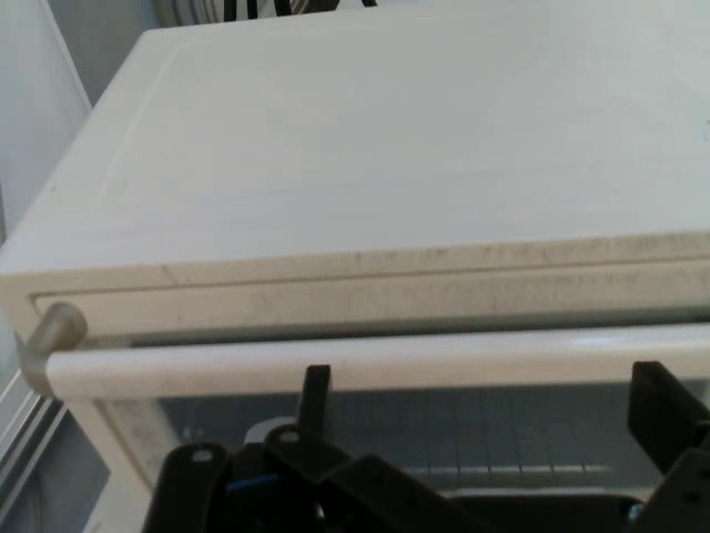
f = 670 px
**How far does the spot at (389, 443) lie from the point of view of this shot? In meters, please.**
0.466 meters

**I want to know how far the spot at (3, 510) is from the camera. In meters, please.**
0.649 meters

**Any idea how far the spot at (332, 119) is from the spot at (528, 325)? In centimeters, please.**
17.9 centimeters

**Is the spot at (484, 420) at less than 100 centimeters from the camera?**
Yes

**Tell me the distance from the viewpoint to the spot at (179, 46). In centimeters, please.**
53.4 centimeters

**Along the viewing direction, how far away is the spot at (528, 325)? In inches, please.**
13.3 inches

